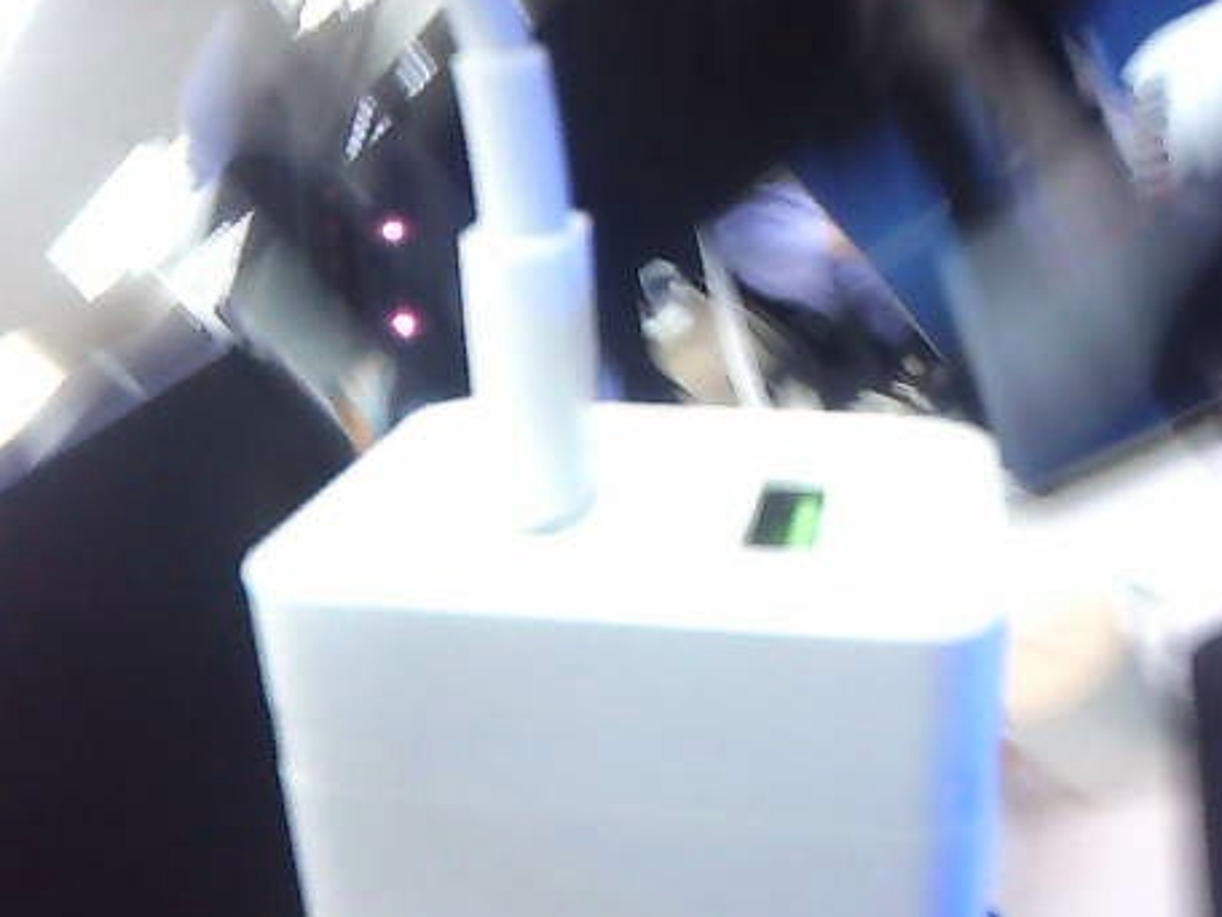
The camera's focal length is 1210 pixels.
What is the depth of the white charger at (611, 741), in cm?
6.9
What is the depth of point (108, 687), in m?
0.407
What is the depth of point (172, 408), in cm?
47.9
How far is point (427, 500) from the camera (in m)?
0.076
